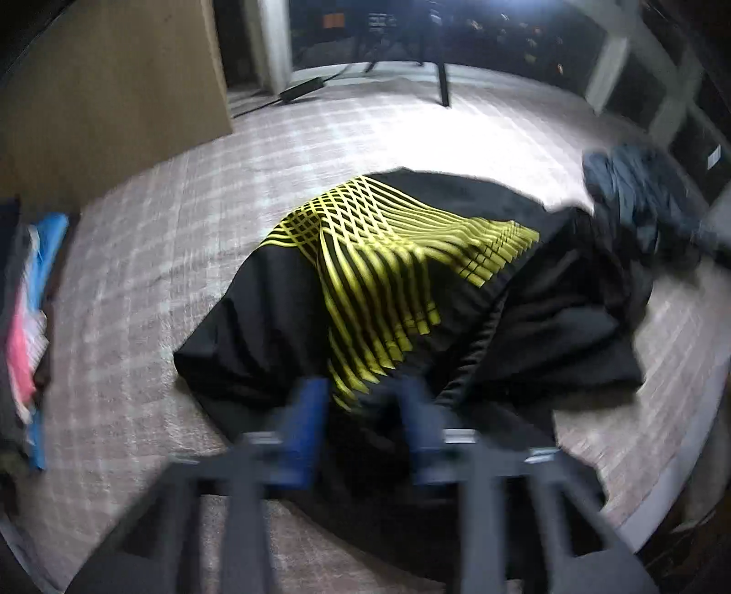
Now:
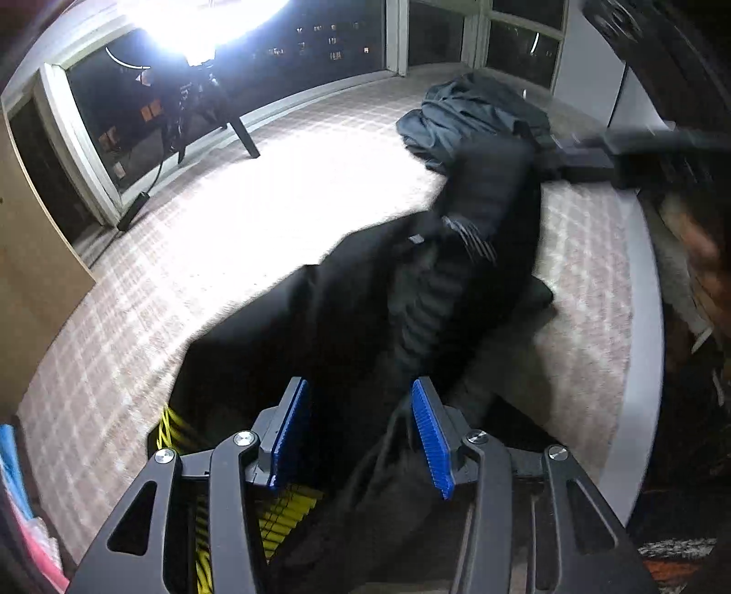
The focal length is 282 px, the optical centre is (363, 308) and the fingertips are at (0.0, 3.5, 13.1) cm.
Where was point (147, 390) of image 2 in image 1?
[241, 251]
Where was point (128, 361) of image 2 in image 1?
[234, 214]
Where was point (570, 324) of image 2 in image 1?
[634, 427]
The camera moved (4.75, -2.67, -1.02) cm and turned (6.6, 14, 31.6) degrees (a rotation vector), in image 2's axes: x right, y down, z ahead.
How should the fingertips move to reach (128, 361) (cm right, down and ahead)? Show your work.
Match in image 1: (234, 214)
Lens distortion: too large to triangulate
Depth: about 21.9 cm
Right of the camera: about -25.2 cm
Down from the camera: about 5.7 cm
From the fingertips = (right, down, depth) - fingertips = (-25.2, 5.7, 21.9) - (0.0, 3.5, 13.1) = (-25.2, 2.2, 8.8) cm
Between the fingers? no
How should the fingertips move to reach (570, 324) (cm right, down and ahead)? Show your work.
Match in image 1: (634, 427)
Lens distortion: too large to triangulate
Depth: about 22.7 cm
Right of the camera: about 20.9 cm
Down from the camera: about 1.6 cm
From the fingertips = (right, down, depth) - fingertips = (20.9, 1.6, 22.7) - (0.0, 3.5, 13.1) = (20.9, -1.9, 9.6) cm
Between the fingers? no
